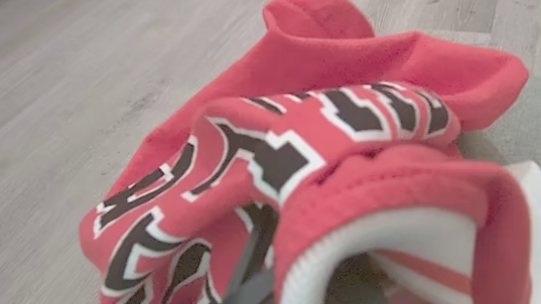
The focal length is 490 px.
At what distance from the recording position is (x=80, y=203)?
0.845 metres

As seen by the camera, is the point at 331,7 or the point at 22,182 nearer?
the point at 331,7

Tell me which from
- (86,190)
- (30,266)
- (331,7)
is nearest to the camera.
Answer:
(331,7)

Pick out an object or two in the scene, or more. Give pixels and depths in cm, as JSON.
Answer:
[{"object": "garment", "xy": [304, 135], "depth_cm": 9.0}]

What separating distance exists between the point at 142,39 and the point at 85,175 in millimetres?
510

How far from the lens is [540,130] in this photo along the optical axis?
262mm

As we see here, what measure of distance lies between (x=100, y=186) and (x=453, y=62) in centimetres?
76.1

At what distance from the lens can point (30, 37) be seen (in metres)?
1.407

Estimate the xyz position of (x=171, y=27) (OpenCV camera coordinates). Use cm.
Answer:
(-25.7, -32.7, 132.3)

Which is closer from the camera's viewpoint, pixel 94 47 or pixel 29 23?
pixel 94 47

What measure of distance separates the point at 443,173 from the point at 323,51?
0.124 metres

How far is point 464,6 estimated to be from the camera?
1165 mm

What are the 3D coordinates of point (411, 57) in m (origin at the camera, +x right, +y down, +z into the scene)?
(0.065, -0.043, 0.223)

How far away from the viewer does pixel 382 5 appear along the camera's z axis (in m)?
1.229

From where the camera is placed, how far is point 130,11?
1.448m

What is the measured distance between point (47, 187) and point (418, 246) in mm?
913

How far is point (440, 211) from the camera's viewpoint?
85mm

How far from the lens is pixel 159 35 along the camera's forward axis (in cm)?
129.5
